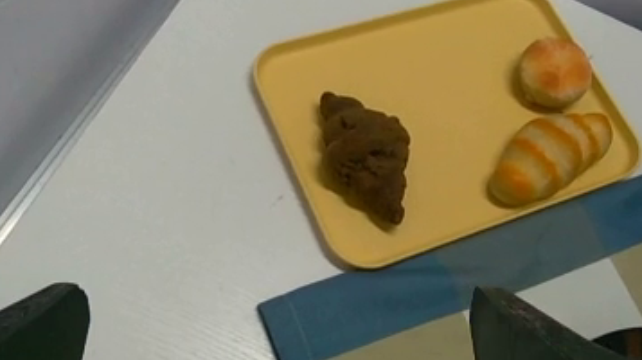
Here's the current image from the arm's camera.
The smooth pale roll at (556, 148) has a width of 0.061 metres.
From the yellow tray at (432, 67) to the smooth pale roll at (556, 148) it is 0.136 metres.
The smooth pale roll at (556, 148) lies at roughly 0.587 metres from the camera.
